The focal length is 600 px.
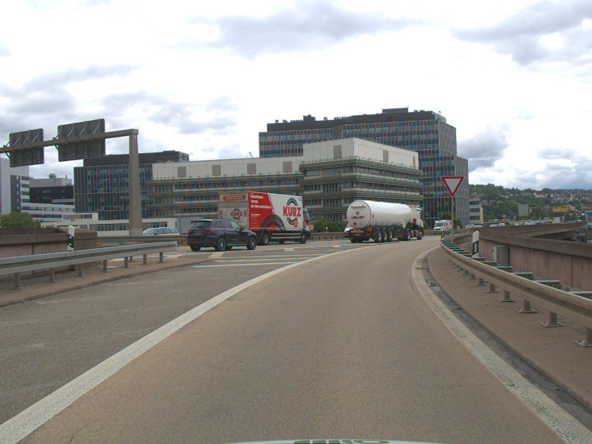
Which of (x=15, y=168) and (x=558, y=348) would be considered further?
(x=15, y=168)

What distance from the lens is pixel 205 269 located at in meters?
19.2

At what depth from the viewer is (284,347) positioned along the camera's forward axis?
7437mm

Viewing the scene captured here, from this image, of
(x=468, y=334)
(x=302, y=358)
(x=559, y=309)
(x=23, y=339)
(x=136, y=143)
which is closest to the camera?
(x=302, y=358)

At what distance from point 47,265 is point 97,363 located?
22.8ft

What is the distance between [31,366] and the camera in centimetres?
640

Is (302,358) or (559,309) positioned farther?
(559,309)

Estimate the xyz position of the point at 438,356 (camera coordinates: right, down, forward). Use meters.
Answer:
(1.68, 1.51, 7.02)

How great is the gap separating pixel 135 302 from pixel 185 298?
104cm

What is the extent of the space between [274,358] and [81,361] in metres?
2.13

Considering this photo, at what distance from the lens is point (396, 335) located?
8.30 meters

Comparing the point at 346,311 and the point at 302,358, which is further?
the point at 346,311

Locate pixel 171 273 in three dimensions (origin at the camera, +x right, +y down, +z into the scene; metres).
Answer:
(-3.61, 1.42, 17.43)

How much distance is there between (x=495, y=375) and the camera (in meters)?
6.20

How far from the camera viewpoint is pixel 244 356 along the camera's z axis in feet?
22.7

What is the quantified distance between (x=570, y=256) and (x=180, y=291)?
313 inches

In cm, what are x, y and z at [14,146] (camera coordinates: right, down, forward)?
(-2039, -522, 4383)

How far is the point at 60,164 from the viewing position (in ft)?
138

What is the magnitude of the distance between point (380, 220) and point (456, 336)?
42143mm

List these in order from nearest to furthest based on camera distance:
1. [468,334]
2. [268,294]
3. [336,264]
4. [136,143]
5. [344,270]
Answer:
[468,334] → [268,294] → [344,270] → [336,264] → [136,143]

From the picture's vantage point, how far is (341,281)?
51.7 feet

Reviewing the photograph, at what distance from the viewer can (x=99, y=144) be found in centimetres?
4017

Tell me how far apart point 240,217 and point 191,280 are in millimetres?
23795
